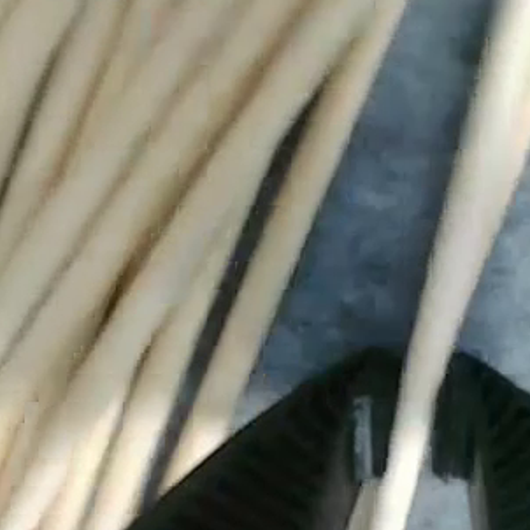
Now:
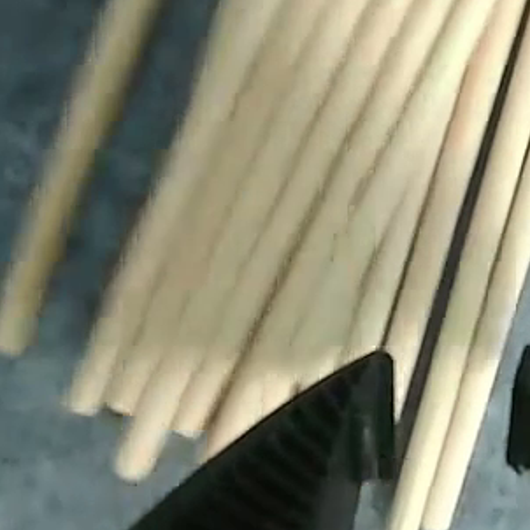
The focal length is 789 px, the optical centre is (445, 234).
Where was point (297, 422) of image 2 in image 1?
on the gripper
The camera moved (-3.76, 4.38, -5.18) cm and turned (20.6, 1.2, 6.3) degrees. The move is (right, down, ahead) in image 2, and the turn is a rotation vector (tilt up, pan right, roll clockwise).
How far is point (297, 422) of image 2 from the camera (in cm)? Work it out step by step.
Same point in image 1: it moves with the camera, so can't triangulate
Depth ≈ 11.2 cm
